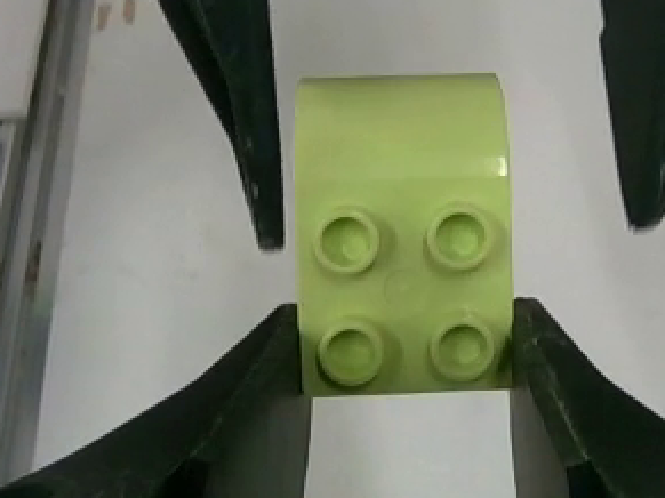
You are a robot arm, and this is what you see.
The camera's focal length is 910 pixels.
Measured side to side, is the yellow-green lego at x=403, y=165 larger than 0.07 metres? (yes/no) no
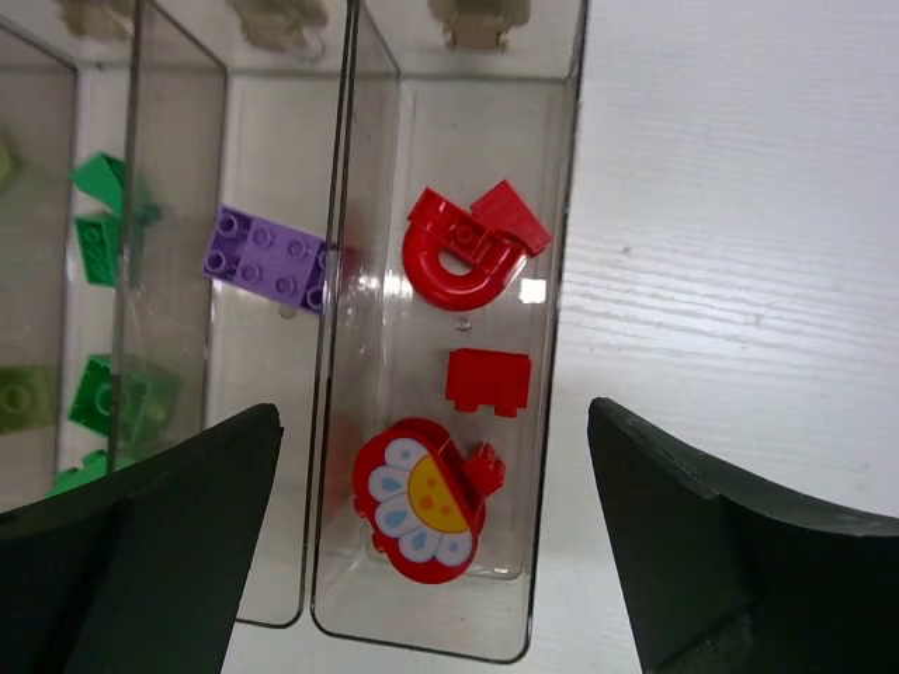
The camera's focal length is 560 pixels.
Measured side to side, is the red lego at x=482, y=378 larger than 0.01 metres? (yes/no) yes
